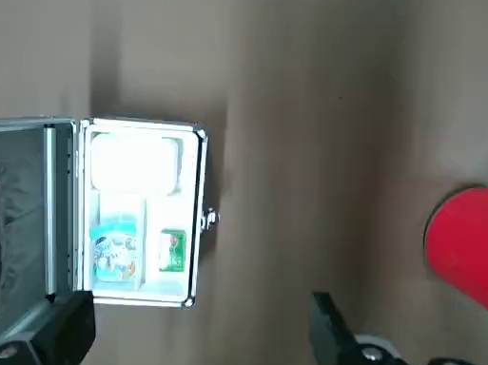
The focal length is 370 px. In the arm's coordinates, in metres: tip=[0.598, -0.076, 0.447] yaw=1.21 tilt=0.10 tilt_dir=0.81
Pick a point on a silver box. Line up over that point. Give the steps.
Silver box: at (39, 186)
Going straight down, the gripper lands at: (199, 175)
Error right in the image ~ -0.193 m
Error up in the image ~ -0.005 m
Image right, in the arm's axes = (cos(yaw), sin(yaw)) = (cos(1.21), sin(1.21)) = (0.353, 0.936)
Image up, in the arm's axes = (-sin(yaw), cos(yaw)) = (-0.936, 0.353)
Move = error right * image right + error up * image up = -0.193 * (0.353, 0.936) + (-0.005) * (-0.936, 0.353) = (-0.063, -0.182) m
Goal = tip + move = (0.598, -0.076) + (-0.063, -0.182) = (0.535, -0.258) m
Length of the move = sqrt((-0.063)**2 + (-0.182)**2) = 0.193 m
Already lined up (within 0.02 m)? 0.193 >= 0.02, so no
